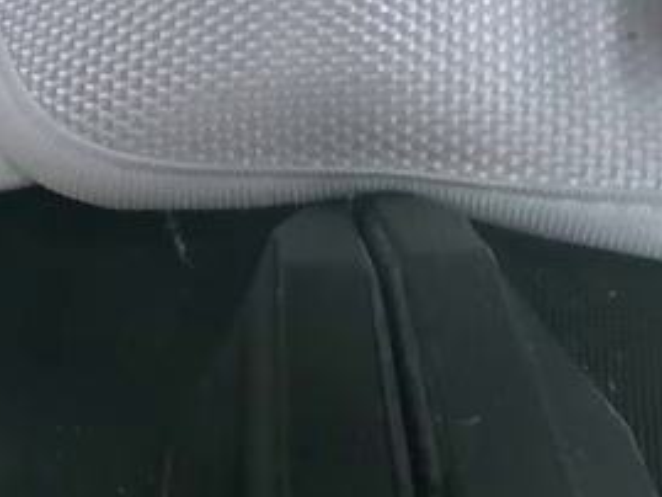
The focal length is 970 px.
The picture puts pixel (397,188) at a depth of 88 mm.
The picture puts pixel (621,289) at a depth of 91 mm.
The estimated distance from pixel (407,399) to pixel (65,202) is 51 mm.
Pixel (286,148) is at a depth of 91 mm.
